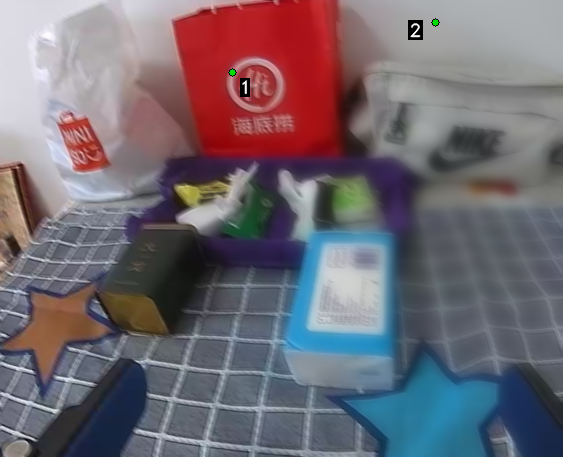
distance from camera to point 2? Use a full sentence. In this image, the depth of point 2 is roughly 58.2 cm.
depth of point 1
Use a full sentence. Point 1 appears at a camera distance of 57.2 cm.
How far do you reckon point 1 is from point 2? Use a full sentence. The Euclidean distance from point 1 to point 2 measures 33.9 cm.
